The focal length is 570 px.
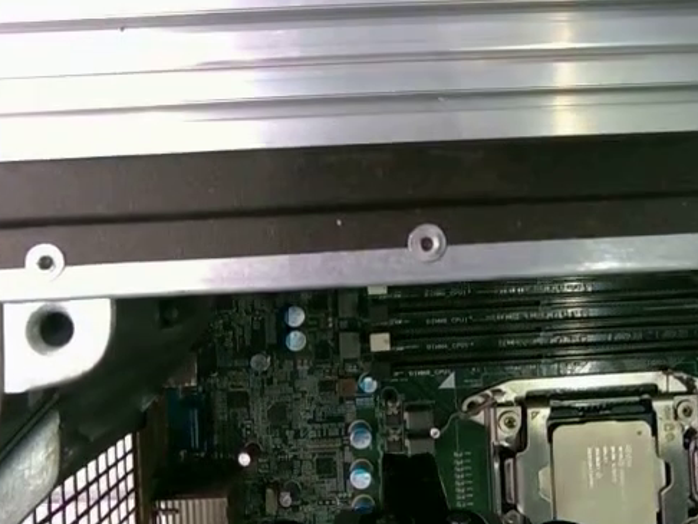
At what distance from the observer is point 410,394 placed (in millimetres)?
222

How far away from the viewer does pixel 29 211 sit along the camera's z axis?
7.4cm

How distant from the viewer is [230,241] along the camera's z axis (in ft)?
0.244

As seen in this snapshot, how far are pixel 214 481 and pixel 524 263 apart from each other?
16.8 centimetres

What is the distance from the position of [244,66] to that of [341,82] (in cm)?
4.4

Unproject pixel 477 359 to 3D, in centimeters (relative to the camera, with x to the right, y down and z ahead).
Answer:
(5.0, 3.8, 22.0)

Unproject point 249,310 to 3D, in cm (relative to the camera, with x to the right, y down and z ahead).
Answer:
(-3.9, 1.9, 22.3)

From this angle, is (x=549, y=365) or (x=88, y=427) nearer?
(x=88, y=427)

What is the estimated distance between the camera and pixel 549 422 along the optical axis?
215 mm

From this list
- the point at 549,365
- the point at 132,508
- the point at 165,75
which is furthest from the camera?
the point at 165,75

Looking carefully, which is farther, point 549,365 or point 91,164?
point 549,365

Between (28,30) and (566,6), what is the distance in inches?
9.53

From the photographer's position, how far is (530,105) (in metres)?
0.253

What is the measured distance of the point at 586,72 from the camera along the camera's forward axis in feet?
0.825

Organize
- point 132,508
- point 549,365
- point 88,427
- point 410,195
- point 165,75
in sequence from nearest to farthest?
point 410,195, point 88,427, point 132,508, point 549,365, point 165,75

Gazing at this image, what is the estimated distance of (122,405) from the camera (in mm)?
131

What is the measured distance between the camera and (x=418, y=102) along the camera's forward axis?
0.254m

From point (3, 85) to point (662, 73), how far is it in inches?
11.72

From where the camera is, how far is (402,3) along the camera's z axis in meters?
0.248

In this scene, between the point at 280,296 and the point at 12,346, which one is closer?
the point at 12,346

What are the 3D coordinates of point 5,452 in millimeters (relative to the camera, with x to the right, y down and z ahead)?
(-53, 30, 90)

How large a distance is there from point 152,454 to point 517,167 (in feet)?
0.565

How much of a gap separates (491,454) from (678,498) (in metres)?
0.074
